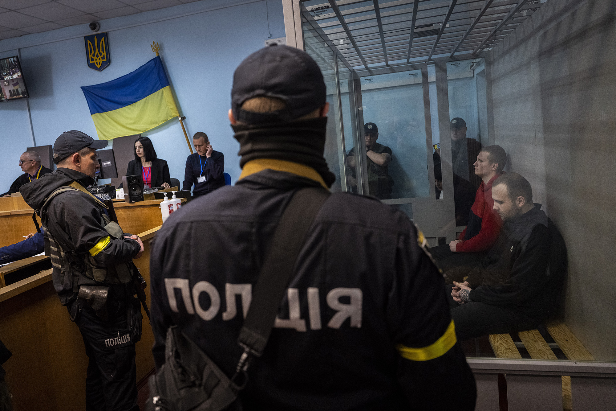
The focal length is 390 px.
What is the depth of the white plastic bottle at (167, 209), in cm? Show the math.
Edge pixels: (164, 192), (168, 217)
Physical size ≈ 21.6 cm
Apparent size = √((168 − 164)² + (217 − 192)²) = 25 px
Depth = focal length × physical size / apparent size = 390 × 21.6 / 25 = 337.0 cm
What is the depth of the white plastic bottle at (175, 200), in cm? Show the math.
Edge pixels: (172, 191), (178, 208)
Physical size ≈ 15.6 cm
Apparent size = √((178 − 172)² + (208 − 191)²) = 18 px
Depth = focal length × physical size / apparent size = 390 × 15.6 / 18 = 338.0 cm
